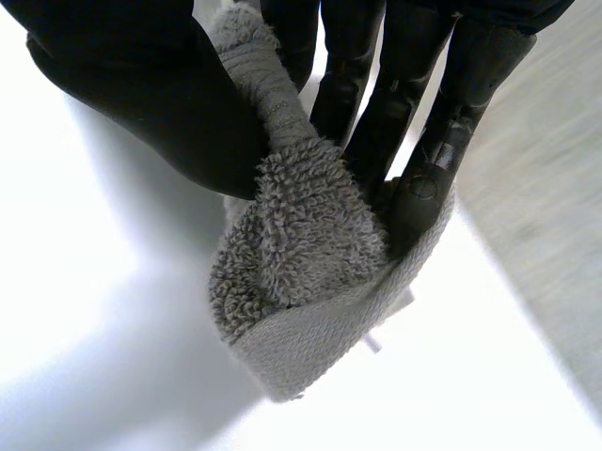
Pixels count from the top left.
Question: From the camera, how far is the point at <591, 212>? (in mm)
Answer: 514 mm

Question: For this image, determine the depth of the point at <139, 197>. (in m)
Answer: 0.260 m

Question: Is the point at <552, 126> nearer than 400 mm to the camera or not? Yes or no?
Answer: no

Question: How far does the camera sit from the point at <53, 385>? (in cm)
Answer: 19.6 cm

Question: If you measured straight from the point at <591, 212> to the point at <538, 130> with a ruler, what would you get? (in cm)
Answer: 14.0 cm

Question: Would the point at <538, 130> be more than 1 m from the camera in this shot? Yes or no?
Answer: no

